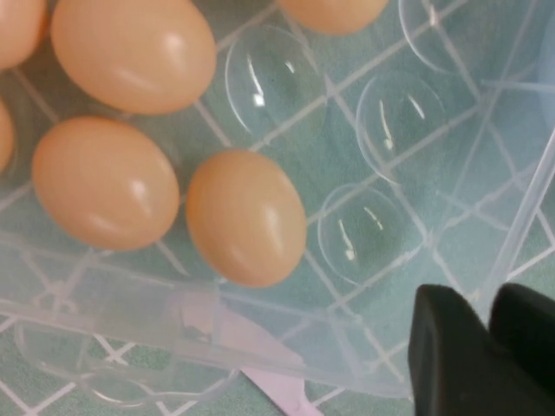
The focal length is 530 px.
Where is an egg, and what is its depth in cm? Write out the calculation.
Position in the image: (105, 182)
Edges: (51, 129), (160, 238)
Span in pixels = sqrt((160 - 51)**2 + (238 - 129)**2) = 154 px
True span ~ 5.1 cm
Depth = focal length * true span / span in pixels = 530 * 5.1 / 154 = 17.6 cm
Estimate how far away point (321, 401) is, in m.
0.252
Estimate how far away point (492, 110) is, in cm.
22.1
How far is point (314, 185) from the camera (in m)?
0.224
